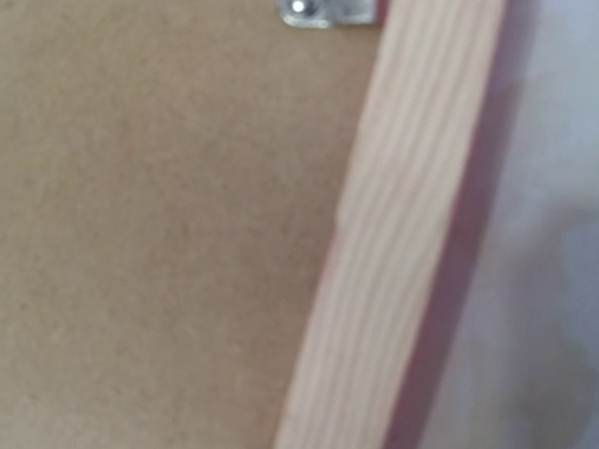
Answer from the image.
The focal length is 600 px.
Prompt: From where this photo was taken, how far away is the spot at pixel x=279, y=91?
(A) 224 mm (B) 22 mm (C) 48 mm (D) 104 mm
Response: (D) 104 mm

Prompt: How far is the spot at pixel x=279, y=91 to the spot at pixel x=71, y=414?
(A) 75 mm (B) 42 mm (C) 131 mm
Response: (A) 75 mm

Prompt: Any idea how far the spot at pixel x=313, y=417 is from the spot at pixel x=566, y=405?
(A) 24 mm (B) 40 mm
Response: (B) 40 mm

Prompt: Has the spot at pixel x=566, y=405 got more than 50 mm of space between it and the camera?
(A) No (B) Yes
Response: (B) Yes

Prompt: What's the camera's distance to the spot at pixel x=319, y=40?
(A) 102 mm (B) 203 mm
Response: (A) 102 mm

